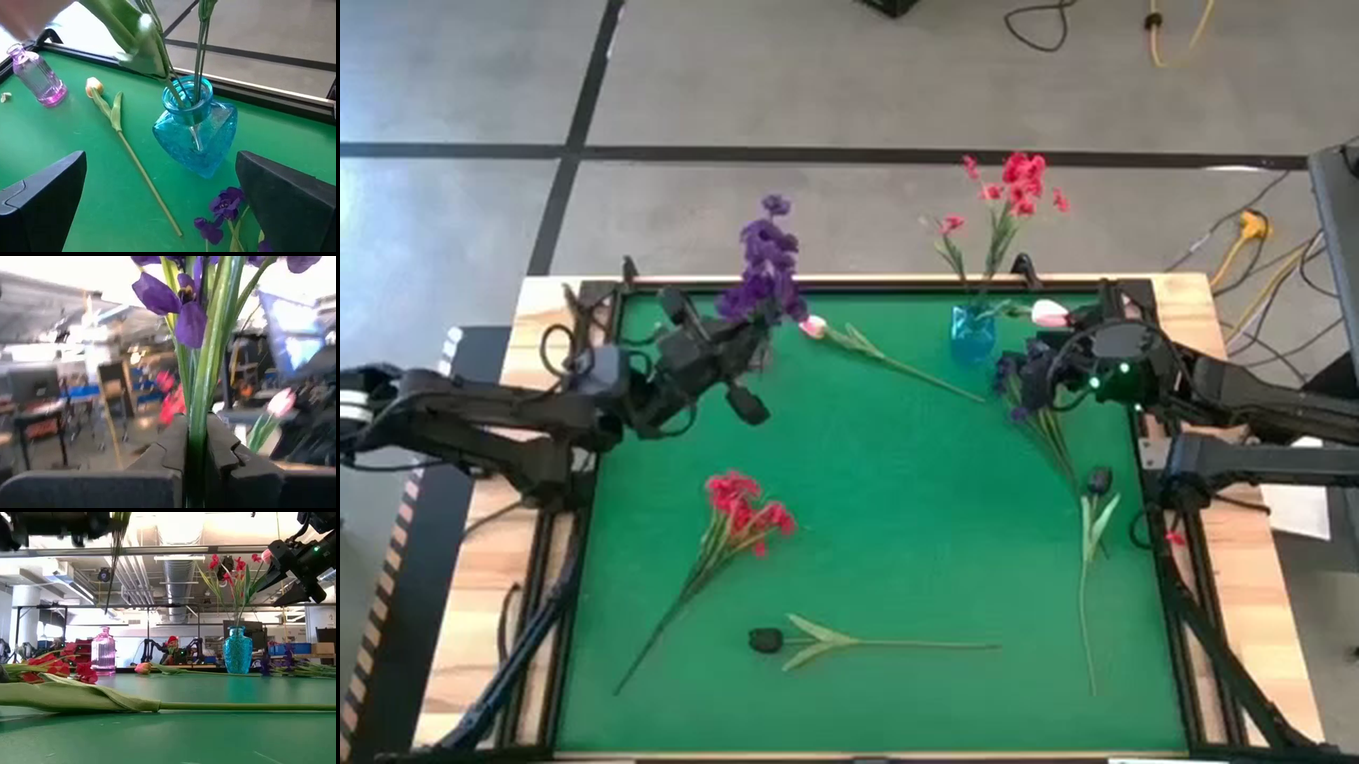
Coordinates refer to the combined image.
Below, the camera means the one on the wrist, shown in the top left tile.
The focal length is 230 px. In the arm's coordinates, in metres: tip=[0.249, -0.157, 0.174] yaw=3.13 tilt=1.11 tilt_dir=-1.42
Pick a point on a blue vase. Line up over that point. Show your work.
Blue vase: pixel (197, 133)
Going straight down, the gripper lands at: (211, 249)
Offset right in the image ≈ 0.013 m (as if seen from straight overhead; perspective puts the point's pixel left of the landing spot)
Offset up in the image ≈ 0.074 m
Image right, in the arm's axes = (cos(yaw), sin(yaw)) = (cos(3.13), sin(3.13)) = (-1.000, 0.012)
Image up, in the arm's axes = (-sin(yaw), cos(yaw)) = (-0.012, -1.000)
Move = offset right × image right + offset up × image up = 0.013 × (-1.000, 0.012) + 0.074 × (-0.012, -1.000) = (-0.014, -0.074) m
New position = tip + move = (0.249, -0.157) + (-0.014, -0.074) = (0.235, -0.231) m
Length of the move = √((-0.014)² + (-0.074)²) = 0.075 m
Lined up already (within 0.02 m)? 0.075 ≥ 0.02, so no
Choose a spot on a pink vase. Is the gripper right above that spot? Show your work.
Pink vase: pixel (37, 75)
Going straight down, the gripper lands at: (211, 249)
Offset right in the image ≈ -0.256 m
Offset up in the image ≈ 0.295 m
Image right, in the arm's axes = (cos(yaw), sin(yaw)) = (cos(3.13), sin(3.13)) = (-1.000, 0.012)
Image up, in the arm's axes = (-sin(yaw), cos(yaw)) = (-0.012, -1.000)
Move = offset right × image right + offset up × image up = -0.256 × (-1.000, 0.012) + 0.295 × (-0.012, -1.000) = (0.252, -0.298) m
New position = tip + move = (0.249, -0.157) + (0.252, -0.298) = (0.501, -0.455) m
Length of the move = √(0.252² + (-0.298)²) = 0.390 m
Lined up (within 0.02 m)? 0.390 ≥ 0.02, so no
